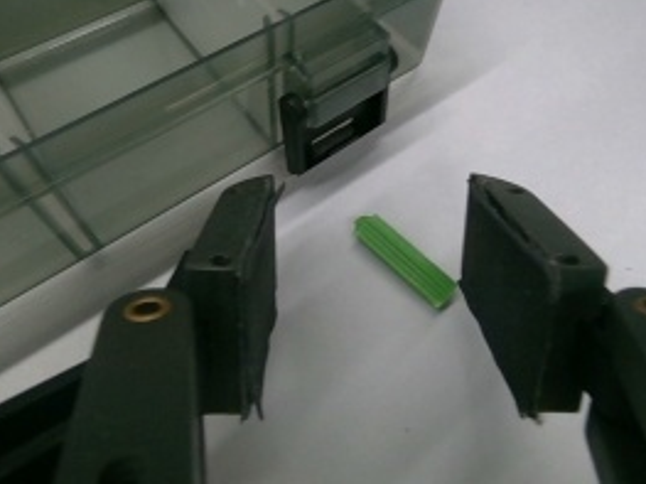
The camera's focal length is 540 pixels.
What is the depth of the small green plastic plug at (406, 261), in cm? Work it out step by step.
True span ≈ 2.6 cm
Endpoints: (358, 219), (450, 300)
Span in the image = √((450 − 358)² + (300 − 219)²) = 123 px
Depth = focal length × true span ÷ span in the image = 540 × 2.6 ÷ 123 = 11.4 cm
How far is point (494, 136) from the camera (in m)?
0.14
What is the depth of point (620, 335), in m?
0.06
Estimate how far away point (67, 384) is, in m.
0.06
